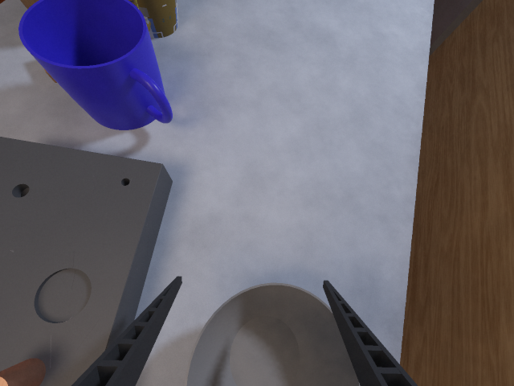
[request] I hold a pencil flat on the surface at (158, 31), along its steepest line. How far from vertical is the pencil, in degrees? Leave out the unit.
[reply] 9
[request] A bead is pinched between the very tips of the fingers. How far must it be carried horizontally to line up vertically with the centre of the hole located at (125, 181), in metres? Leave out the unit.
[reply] 0.138
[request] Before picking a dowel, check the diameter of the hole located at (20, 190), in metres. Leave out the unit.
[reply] 0.012
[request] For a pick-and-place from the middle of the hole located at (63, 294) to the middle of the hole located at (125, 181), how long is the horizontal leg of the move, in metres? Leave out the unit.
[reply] 0.094
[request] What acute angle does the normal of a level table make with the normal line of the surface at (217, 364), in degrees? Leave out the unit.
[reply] 52
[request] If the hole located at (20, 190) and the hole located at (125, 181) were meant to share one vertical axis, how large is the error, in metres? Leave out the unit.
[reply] 0.079
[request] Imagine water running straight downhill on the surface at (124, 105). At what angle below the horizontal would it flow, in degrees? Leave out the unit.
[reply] 87
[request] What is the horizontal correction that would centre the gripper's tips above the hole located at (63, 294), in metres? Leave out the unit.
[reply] 0.136
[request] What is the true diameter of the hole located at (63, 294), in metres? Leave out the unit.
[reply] 0.036
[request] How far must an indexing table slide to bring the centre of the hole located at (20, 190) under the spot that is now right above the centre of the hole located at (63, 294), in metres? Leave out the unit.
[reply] 0.094
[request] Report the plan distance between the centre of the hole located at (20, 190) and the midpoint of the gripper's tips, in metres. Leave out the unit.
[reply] 0.201
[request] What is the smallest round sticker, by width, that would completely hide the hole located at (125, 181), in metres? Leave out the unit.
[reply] 0.007
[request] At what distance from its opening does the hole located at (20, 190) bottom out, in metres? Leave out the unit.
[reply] 0.008
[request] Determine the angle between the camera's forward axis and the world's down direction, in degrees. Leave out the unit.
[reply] 21
